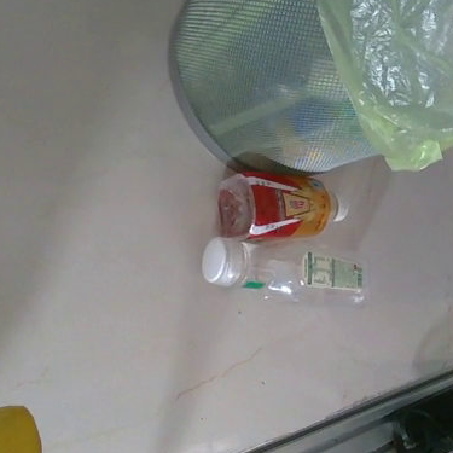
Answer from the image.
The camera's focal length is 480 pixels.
Q1. Where is the white cap seen at (224, 260) left-right relative to the gripper fingers, and how far?
A1. 0.038m to the left

Q2. Give the along-axis distance from the fingertip plane to the white cap seen at (224, 260).
A2. 0.275m

